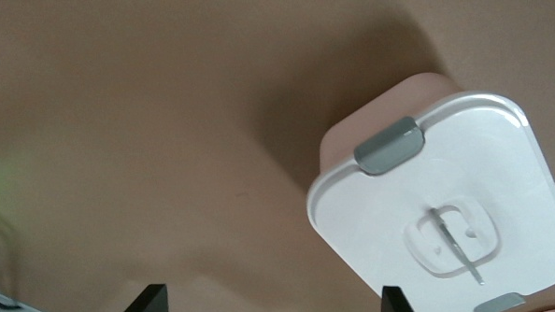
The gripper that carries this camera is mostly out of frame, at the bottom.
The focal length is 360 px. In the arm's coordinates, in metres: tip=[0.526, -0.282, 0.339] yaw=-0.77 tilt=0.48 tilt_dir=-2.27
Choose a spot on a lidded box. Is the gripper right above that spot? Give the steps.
Lidded box: pixel (444, 211)
Where the gripper would land: (277, 71)
Gap right in the picture ~ 0.174 m
Gap up in the picture ~ -0.109 m
Picture right, in the arm's axes = (cos(yaw), sin(yaw)) = (cos(-0.77), sin(-0.77)) = (0.718, -0.696)
Picture up, in the arm's axes = (-sin(yaw), cos(yaw)) = (0.696, 0.718)
Move = gap right * picture right + gap up * picture up = 0.174 * (0.718, -0.696) + (-0.109) * (0.696, 0.718) = (0.049, -0.199) m
Target = tip + move = (0.526, -0.282) + (0.049, -0.199) = (0.575, -0.481) m
Distance to move = sqrt(0.049**2 + (-0.199)**2) = 0.205 m
Lined up (within 0.02 m)? 0.205 >= 0.02, so no
